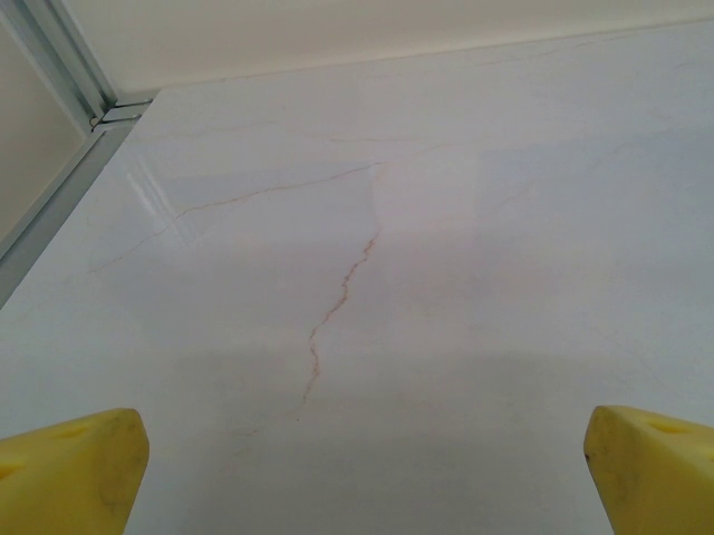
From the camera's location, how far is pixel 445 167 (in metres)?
0.266

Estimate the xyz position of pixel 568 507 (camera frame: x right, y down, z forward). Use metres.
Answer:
(0.067, 0.077, 0.139)

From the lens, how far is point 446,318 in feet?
0.637

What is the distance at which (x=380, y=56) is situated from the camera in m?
0.414

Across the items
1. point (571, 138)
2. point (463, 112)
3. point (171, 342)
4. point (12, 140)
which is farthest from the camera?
point (12, 140)

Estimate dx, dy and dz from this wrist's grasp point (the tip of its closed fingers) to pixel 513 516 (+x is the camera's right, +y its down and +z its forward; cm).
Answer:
(4.8, 4.5, 4.6)

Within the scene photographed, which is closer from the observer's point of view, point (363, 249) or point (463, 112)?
point (363, 249)

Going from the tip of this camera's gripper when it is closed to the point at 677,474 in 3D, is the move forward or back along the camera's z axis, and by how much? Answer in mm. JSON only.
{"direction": "back", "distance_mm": 26}

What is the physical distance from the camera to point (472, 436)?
0.158 meters

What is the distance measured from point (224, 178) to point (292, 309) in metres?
0.128

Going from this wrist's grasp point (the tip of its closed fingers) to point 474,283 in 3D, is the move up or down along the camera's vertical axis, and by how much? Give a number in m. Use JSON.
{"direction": "up", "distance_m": 0.027}

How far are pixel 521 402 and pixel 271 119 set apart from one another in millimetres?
271

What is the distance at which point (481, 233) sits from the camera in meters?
0.226

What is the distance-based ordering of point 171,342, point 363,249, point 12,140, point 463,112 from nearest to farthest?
point 171,342
point 363,249
point 463,112
point 12,140

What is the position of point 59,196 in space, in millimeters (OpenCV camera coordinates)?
(-234, -55, 340)

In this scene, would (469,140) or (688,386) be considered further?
(469,140)

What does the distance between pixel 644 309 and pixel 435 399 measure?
0.097m

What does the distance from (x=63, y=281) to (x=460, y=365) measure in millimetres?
223

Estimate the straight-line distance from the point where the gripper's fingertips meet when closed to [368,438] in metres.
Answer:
0.076

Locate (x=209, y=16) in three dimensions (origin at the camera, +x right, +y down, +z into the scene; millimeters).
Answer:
(-136, -230, 399)

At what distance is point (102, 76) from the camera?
0.445m

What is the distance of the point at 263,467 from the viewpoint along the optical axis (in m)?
0.161

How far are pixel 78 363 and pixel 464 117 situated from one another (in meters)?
0.271

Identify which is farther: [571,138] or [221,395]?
[571,138]

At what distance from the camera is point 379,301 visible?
0.206 metres

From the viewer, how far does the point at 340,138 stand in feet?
1.001

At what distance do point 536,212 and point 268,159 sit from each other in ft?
0.578
